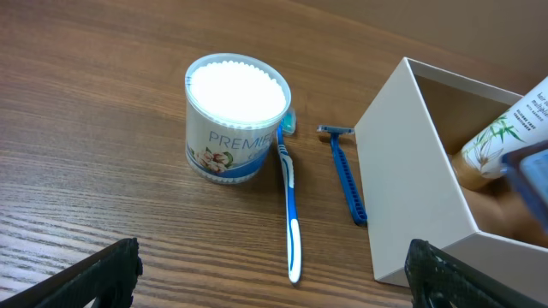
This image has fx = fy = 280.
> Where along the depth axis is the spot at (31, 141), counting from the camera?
23 cm
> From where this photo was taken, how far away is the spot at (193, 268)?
20 cm
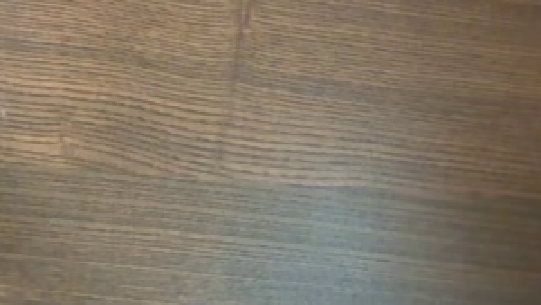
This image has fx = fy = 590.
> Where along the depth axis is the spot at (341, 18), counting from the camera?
30 cm
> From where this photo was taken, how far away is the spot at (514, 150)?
33 cm
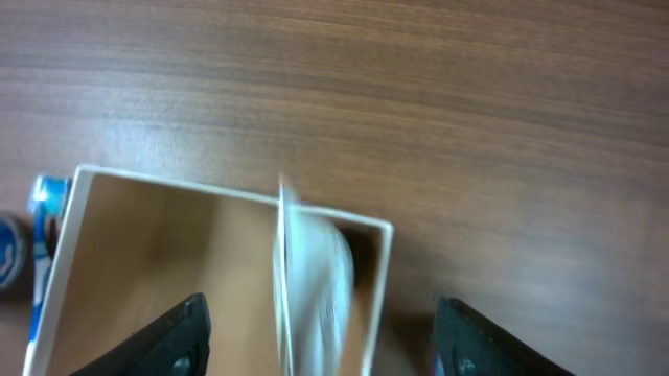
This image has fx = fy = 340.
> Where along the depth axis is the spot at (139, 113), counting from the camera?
31 cm
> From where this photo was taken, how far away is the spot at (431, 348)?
28 cm
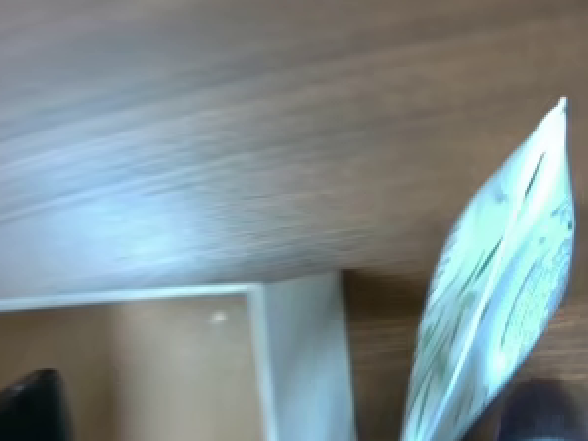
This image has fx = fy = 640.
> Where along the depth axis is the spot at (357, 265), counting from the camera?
33 cm
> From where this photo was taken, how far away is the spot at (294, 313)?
26 cm
